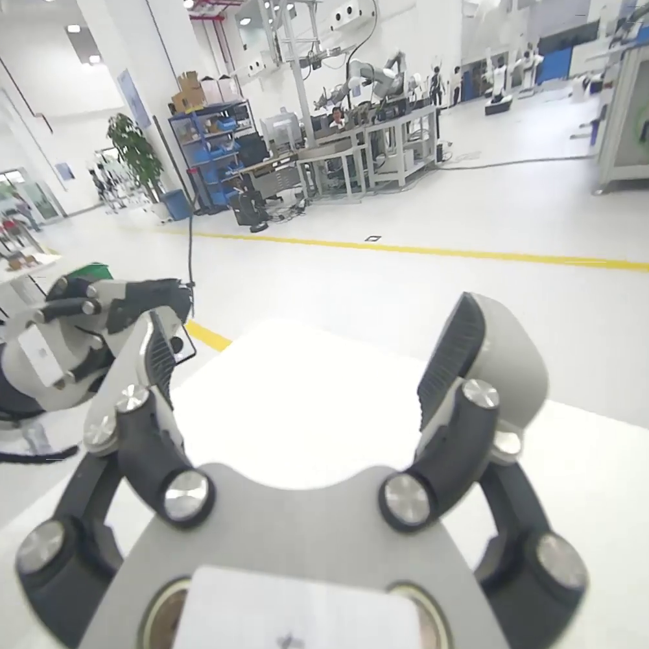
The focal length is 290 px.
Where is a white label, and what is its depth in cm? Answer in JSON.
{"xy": [300, 610], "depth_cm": 4.2}
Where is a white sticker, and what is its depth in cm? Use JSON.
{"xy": [39, 354], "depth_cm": 18.8}
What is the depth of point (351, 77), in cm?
321.6
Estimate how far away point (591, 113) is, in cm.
406.1
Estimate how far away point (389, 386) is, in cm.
46.3
